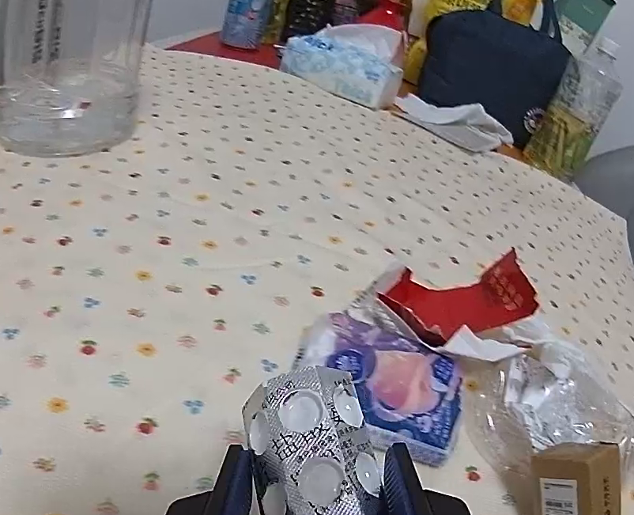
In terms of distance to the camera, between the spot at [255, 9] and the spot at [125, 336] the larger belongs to the spot at [255, 9].
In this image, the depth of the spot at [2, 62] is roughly 27.4 cm.
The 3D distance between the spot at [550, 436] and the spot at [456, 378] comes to 5.5 cm.
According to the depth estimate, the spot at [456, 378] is 21.5 cm from the camera.
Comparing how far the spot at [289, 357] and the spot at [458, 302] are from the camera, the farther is the spot at [458, 302].
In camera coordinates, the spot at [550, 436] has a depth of 20.0 cm.
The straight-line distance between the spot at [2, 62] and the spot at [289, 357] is 28.9 cm.
